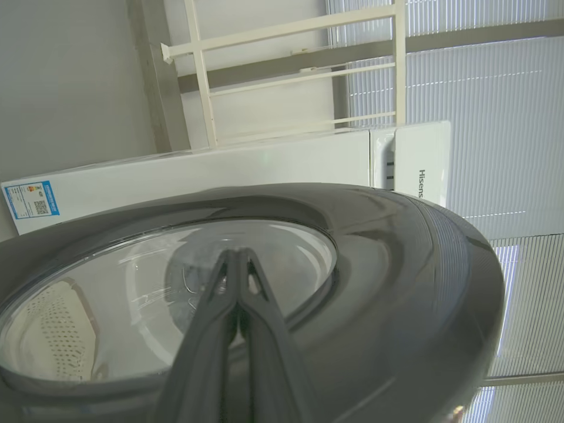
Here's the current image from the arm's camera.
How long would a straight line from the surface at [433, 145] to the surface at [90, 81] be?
I'd say 0.806 m.
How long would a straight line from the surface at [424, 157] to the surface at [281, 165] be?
I'd say 0.204 m.
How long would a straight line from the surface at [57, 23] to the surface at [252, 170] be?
I'd say 0.634 m.
